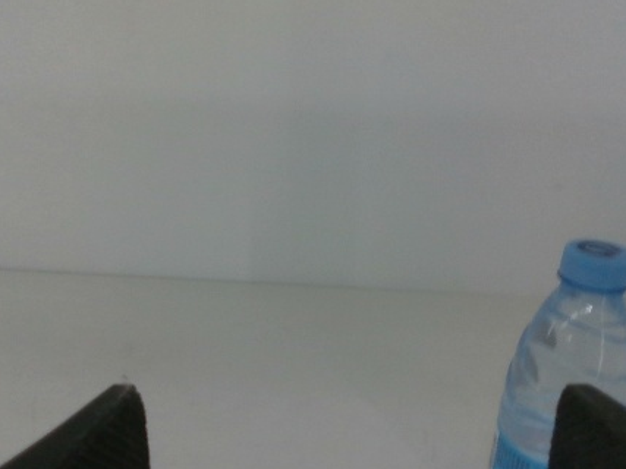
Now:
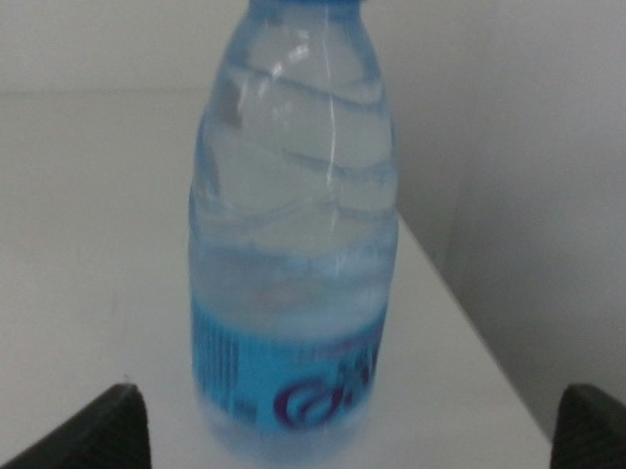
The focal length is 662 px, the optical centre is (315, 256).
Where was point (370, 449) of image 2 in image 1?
out of view
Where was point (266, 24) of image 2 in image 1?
[569, 296]
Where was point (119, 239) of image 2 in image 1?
[421, 393]
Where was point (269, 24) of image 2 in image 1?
[571, 296]
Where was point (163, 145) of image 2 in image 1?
[445, 330]
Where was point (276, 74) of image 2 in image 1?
[573, 318]
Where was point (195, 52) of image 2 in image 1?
[470, 263]
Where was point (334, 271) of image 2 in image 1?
hidden
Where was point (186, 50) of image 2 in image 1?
[464, 262]
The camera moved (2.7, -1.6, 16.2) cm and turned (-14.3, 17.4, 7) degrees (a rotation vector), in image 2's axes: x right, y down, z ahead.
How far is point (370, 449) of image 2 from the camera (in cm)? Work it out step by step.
Match in image 1: out of view, so can't triangulate
Estimated depth ≈ 23.3 cm
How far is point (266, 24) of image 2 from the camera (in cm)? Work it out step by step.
Match in image 1: (569, 296)
Lens distortion: small
Corrected for the turn = (569, 296) rotated by (14.3, -17.4, -7) degrees = (352, 113)
Disparity in y = 113 - 24 = 89 px
Pixels from centre = 113 - 256 = -143 px
Depth = (focal length × move down - pixels from centre × move ahead) / disparity = (662 × (-1.6) - (-143) × 16.2) / 89 = (-1059.2 - (-2316.6)) / 89 = 1257.4 / 89 = 14.1 cm
